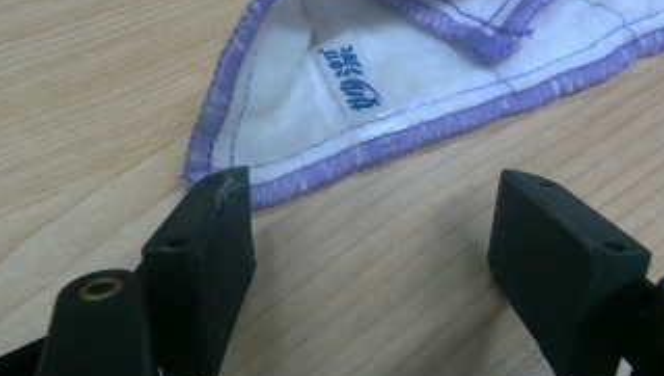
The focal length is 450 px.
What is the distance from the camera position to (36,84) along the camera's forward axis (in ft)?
0.437

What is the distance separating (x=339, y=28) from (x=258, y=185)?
56 millimetres

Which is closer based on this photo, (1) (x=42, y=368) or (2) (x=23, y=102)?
(1) (x=42, y=368)

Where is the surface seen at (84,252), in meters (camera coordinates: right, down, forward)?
(-0.060, 0.015, 0.108)

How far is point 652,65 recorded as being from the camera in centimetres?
13.7

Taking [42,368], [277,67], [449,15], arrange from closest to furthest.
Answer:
1. [42,368]
2. [277,67]
3. [449,15]

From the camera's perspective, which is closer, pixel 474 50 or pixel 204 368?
pixel 204 368

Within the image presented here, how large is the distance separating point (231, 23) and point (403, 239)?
0.296 ft

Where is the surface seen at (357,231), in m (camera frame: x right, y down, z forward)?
(0.006, 0.011, 0.110)

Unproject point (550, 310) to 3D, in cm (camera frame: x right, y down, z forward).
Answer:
(3.6, 2.0, 7.4)

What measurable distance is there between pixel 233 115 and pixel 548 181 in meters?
0.071

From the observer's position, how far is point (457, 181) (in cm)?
11.7

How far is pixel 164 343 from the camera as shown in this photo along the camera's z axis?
0.220 feet

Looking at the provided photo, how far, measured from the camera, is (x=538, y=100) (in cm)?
12.8

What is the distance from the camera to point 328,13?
0.445ft

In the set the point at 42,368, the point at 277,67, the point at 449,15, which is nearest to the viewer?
the point at 42,368

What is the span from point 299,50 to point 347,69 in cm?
1.5

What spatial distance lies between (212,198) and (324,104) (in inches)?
2.17

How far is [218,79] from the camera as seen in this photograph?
0.330 ft

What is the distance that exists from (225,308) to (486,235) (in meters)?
0.066

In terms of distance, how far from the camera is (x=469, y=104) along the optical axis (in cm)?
12.5

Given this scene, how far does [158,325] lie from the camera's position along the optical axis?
6.6 centimetres

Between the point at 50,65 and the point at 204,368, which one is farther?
the point at 50,65
